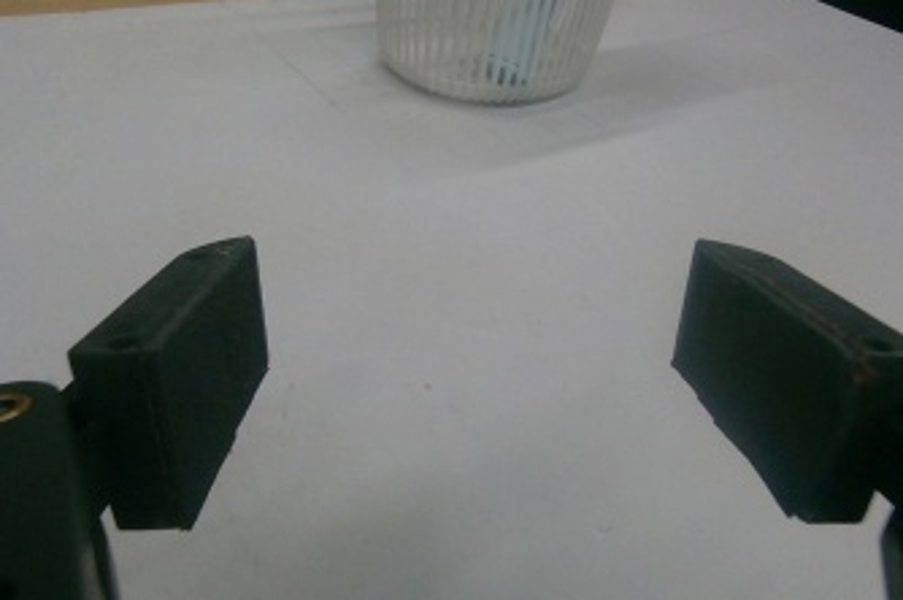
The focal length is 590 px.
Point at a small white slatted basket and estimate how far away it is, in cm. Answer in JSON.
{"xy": [496, 47], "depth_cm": 28.5}
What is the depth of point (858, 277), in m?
0.24
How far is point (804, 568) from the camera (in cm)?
14.8
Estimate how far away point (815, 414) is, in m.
0.08
